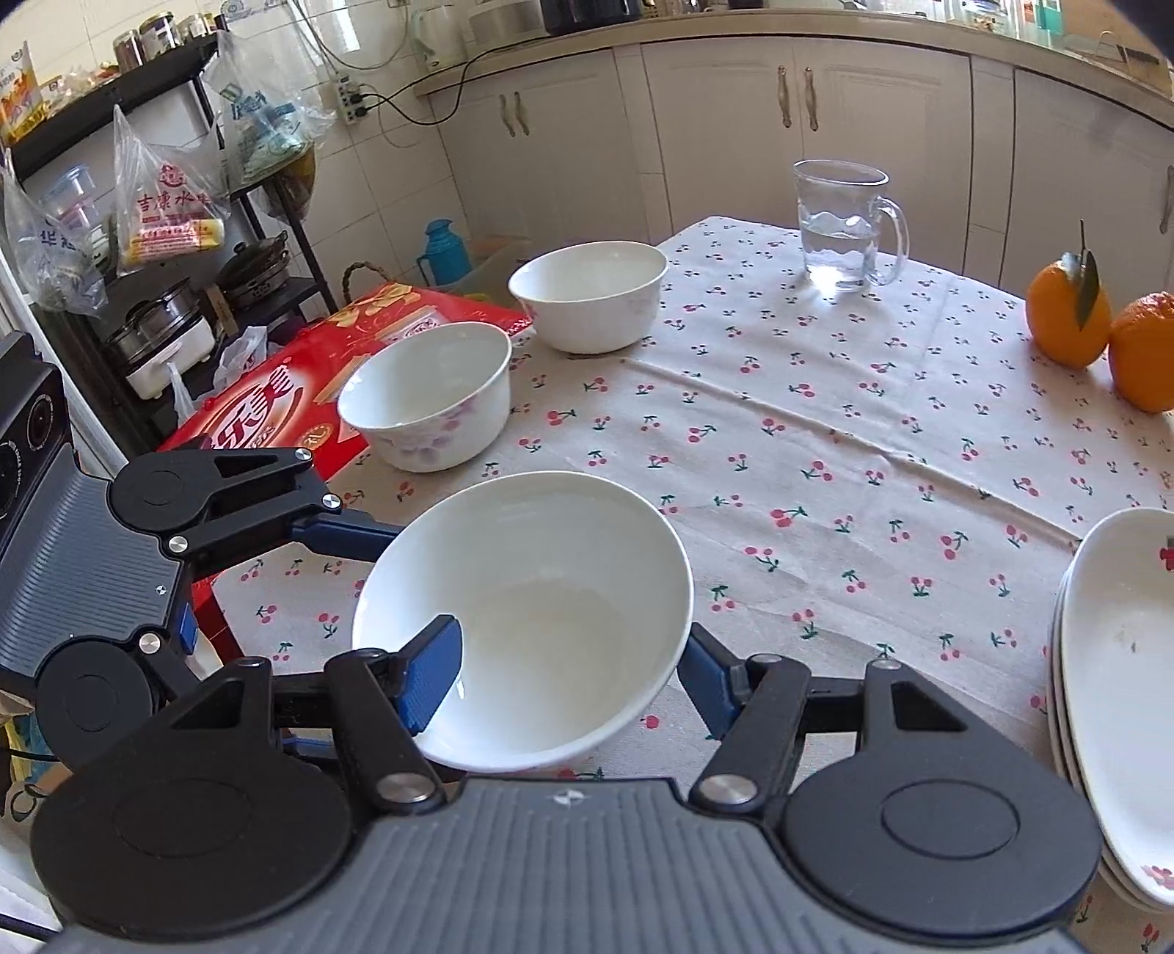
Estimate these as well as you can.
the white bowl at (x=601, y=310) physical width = 9 cm.
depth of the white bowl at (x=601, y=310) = 32 cm.
